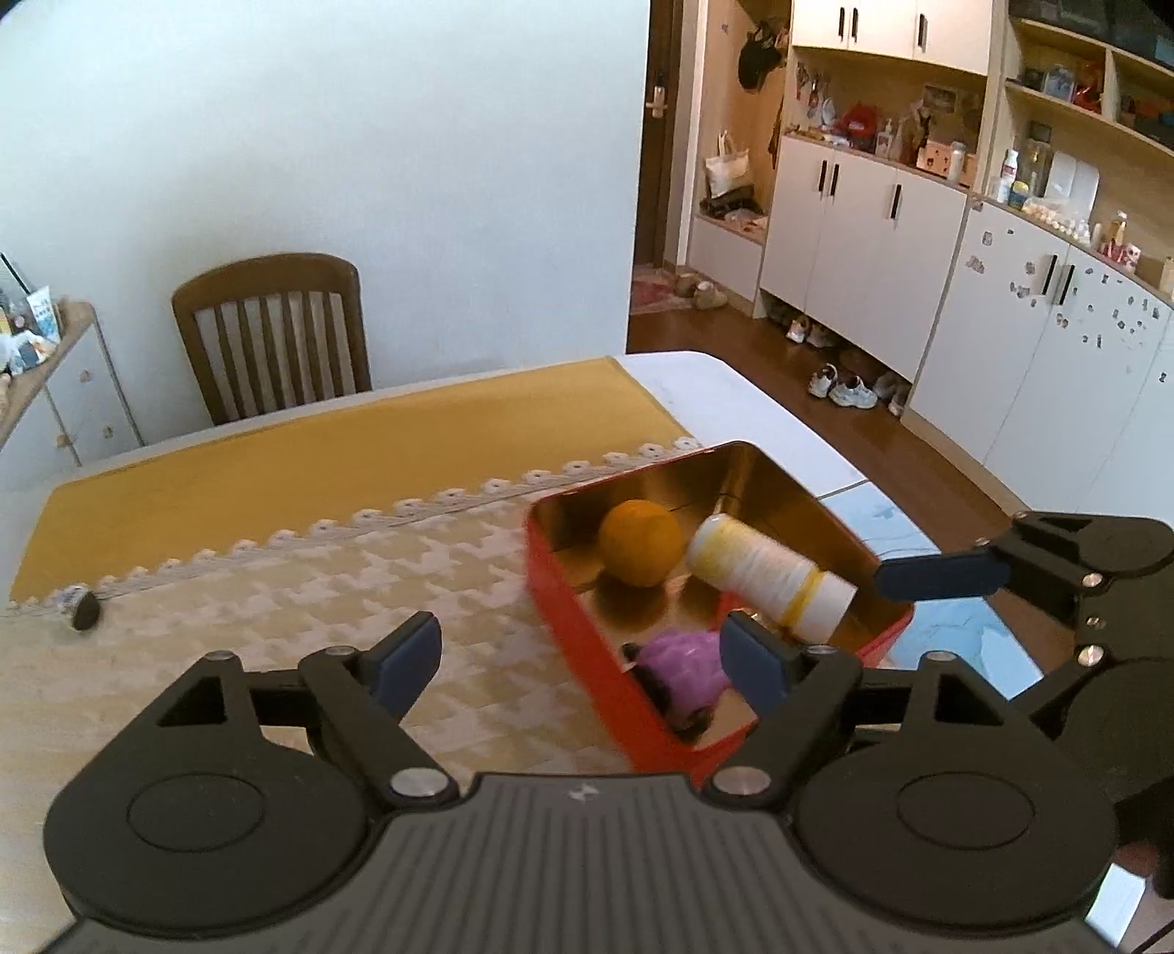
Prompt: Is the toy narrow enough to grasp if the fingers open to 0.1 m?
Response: yep

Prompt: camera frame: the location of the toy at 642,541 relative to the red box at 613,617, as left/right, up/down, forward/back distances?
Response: 0.02 m right, then 0.05 m up, then 0.02 m back

